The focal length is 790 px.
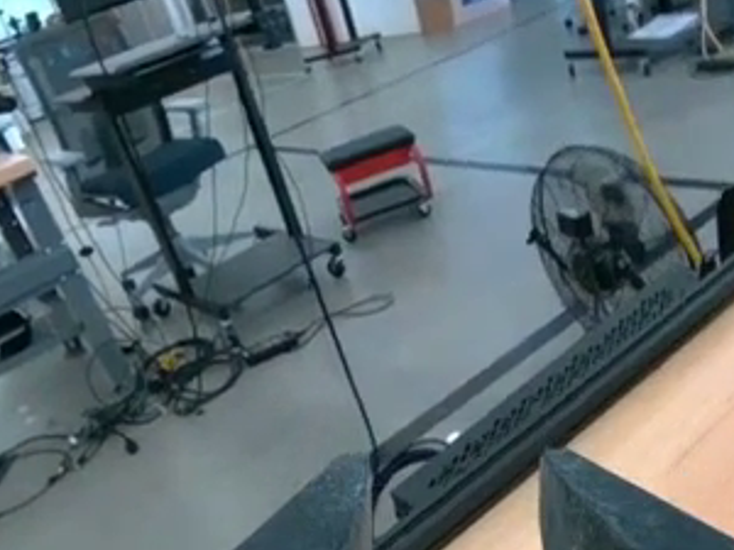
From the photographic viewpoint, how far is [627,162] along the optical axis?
5.718 ft

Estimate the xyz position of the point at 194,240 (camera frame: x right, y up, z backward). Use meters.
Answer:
(-0.732, 0.141, -3.403)

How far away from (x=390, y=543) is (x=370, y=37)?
659.2 centimetres

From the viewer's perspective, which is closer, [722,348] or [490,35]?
[722,348]

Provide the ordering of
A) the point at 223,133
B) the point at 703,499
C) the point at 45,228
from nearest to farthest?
the point at 703,499, the point at 45,228, the point at 223,133

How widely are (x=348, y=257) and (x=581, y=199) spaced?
1.570 metres

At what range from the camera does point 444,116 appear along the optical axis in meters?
4.803

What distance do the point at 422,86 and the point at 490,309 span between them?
3.099 metres

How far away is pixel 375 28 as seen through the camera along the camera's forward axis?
6.610 metres

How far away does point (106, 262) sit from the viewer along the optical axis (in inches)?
138.84

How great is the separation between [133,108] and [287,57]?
424.1 cm

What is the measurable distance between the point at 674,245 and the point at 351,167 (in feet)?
5.902

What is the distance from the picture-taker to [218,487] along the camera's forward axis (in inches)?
81.93

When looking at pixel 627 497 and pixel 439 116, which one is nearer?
pixel 627 497

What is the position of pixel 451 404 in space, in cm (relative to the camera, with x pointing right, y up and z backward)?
(22.6, -34.8, -209.8)

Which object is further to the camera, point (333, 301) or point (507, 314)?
point (333, 301)

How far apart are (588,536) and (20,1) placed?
16.893 ft

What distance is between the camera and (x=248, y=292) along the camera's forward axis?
2987 millimetres

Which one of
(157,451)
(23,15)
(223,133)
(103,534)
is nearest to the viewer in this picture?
(103,534)

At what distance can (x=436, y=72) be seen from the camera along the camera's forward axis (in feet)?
18.057

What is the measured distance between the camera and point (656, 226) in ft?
5.748

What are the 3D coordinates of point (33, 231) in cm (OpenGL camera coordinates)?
(-108.7, 14.0, -260.5)

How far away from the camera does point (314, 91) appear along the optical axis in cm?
574.2
